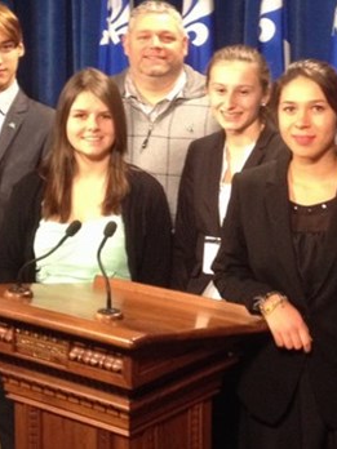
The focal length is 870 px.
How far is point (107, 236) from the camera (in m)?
1.754
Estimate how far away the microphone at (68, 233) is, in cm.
194.4
